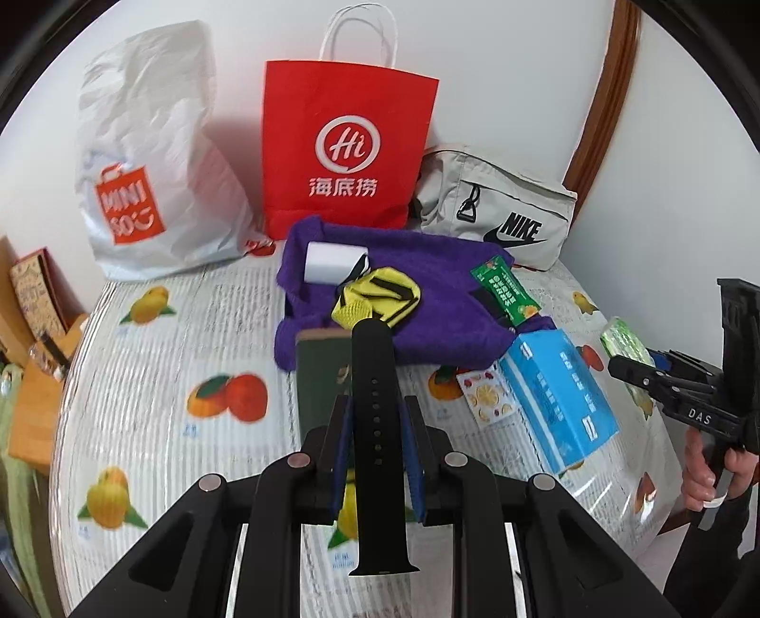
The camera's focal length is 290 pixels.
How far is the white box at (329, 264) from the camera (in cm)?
36.2
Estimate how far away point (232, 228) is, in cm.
33.9
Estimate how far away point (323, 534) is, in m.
0.189
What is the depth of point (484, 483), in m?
0.063
